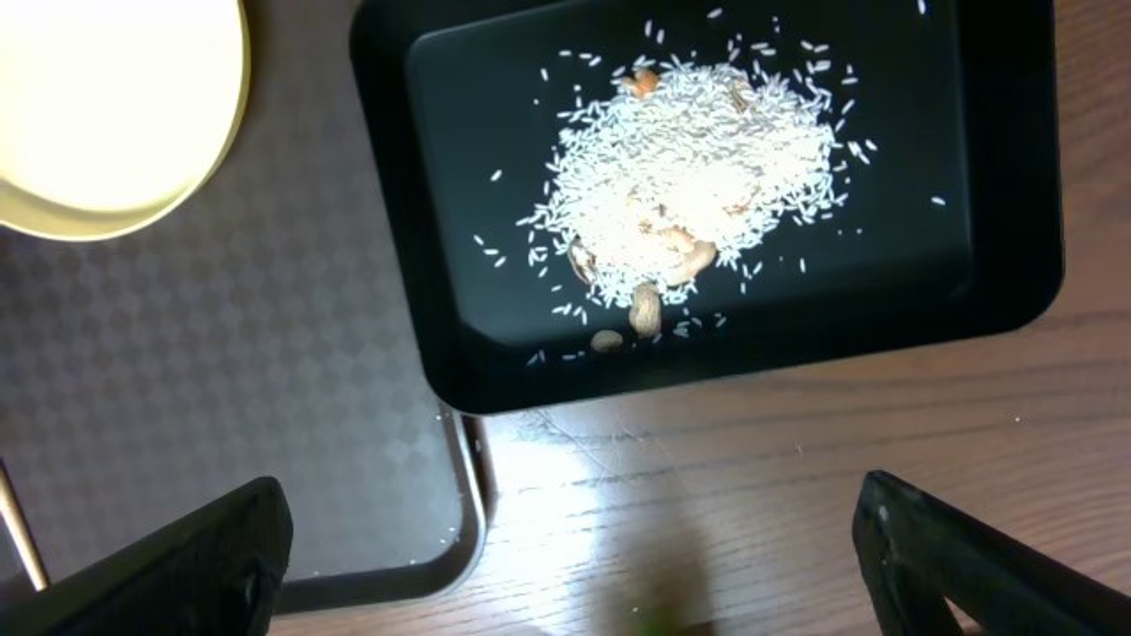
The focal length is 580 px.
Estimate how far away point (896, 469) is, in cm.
29.1
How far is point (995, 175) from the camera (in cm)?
25.2
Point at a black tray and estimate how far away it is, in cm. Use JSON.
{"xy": [932, 272], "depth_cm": 27.1}
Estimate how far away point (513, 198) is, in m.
0.279
